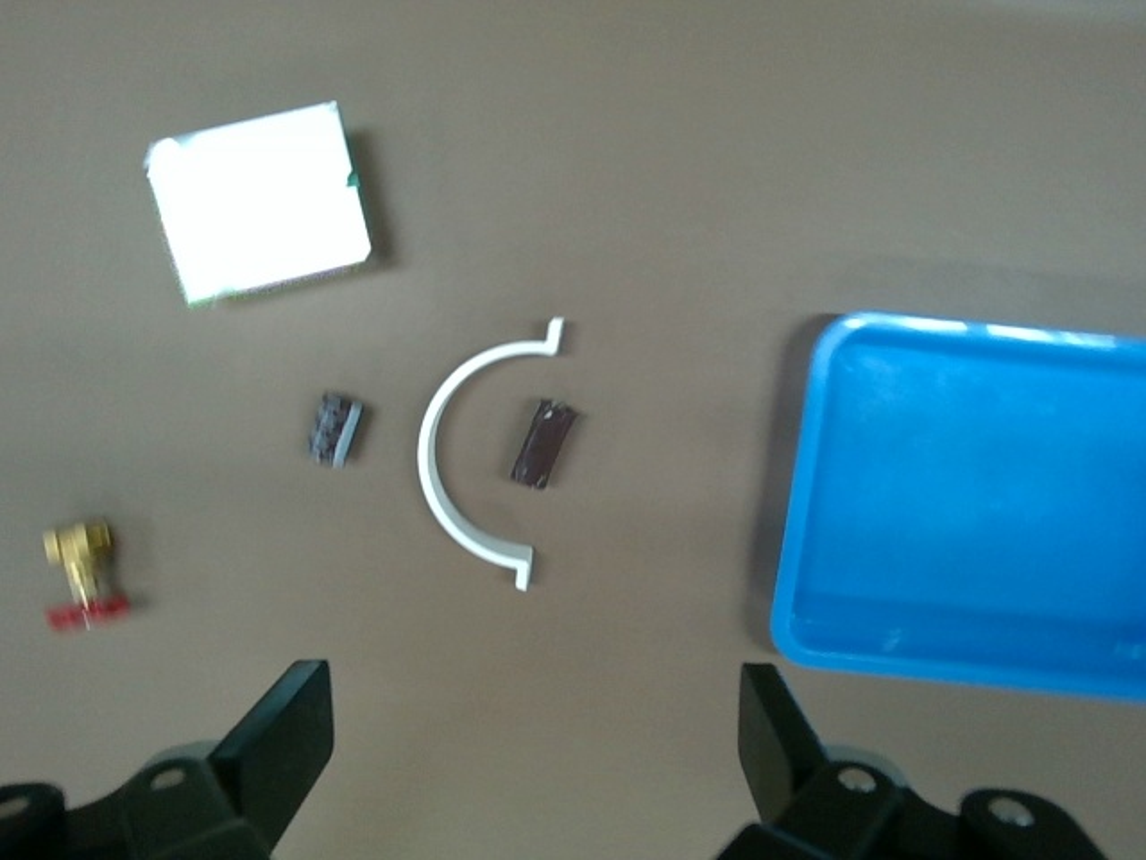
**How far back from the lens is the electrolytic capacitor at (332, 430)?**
49.2 cm.

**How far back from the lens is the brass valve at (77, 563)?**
51.9 cm.

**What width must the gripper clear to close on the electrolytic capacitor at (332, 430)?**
3.0 cm.

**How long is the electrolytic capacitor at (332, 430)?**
5.2 cm.

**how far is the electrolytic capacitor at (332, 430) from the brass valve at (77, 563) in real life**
22.8 cm.

